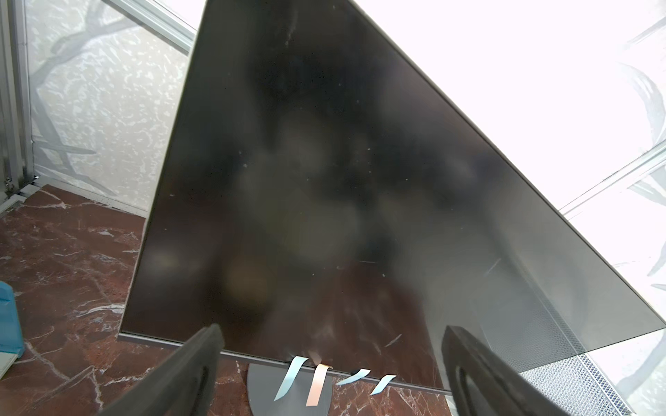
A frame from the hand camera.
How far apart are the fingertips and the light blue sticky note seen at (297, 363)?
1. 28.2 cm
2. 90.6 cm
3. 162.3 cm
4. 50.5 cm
1
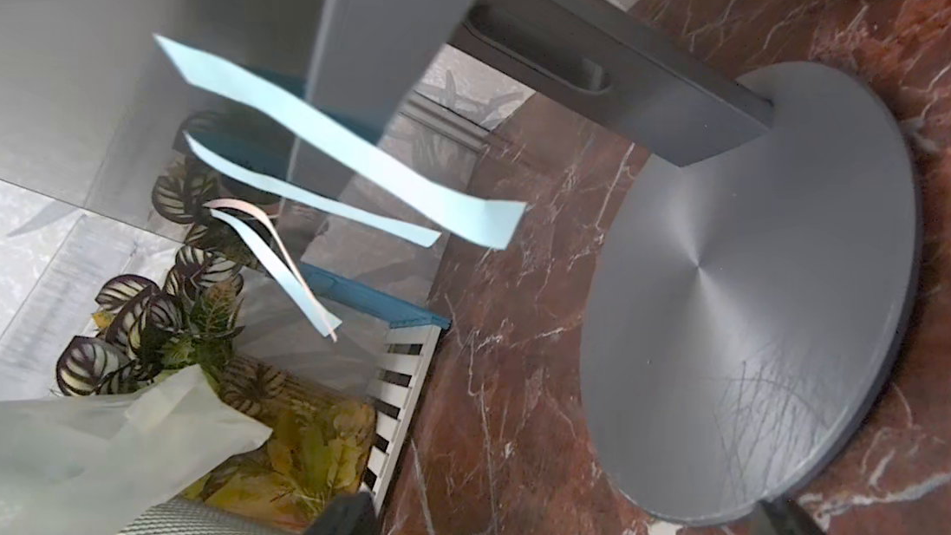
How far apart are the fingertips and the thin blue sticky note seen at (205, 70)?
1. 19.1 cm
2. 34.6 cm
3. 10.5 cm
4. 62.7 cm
3
